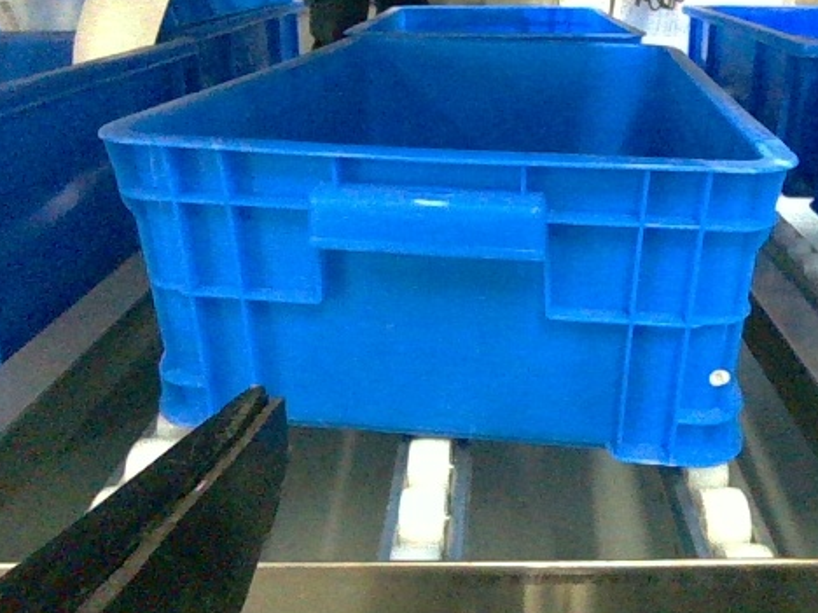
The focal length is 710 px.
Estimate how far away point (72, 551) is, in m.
0.070
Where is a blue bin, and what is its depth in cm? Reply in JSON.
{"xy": [455, 238], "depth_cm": 29.8}
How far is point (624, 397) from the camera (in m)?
0.338
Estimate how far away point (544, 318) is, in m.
0.330
